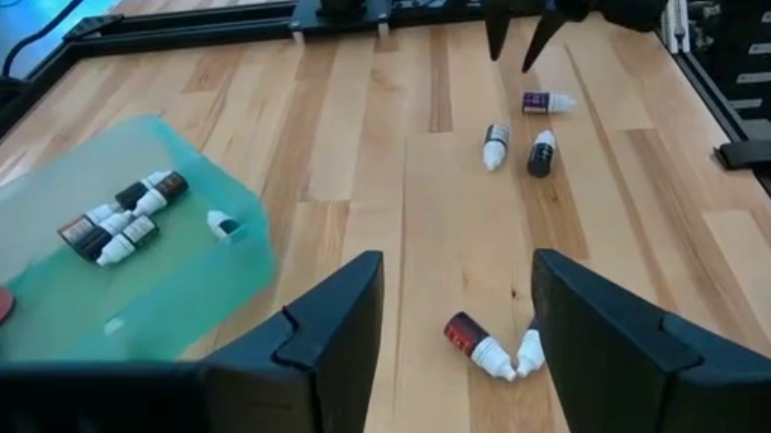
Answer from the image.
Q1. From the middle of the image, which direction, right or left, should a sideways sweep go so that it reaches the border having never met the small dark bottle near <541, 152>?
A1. Left

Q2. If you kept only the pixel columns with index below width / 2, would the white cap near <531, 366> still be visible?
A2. No

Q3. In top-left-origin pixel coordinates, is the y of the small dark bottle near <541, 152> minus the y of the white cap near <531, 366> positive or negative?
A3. Negative

